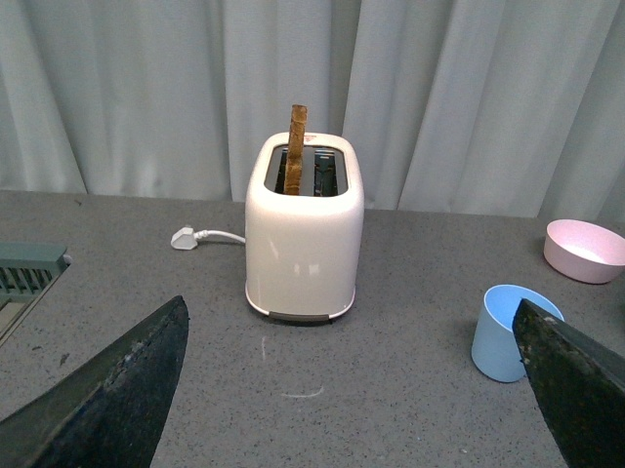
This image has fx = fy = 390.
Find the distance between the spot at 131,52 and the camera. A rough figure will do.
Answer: approximately 59 cm
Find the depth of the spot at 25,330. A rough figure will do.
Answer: approximately 44 cm
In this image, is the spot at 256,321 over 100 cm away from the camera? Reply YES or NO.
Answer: NO
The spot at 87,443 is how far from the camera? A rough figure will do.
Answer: approximately 6 cm
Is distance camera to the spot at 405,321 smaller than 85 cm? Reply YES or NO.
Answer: YES
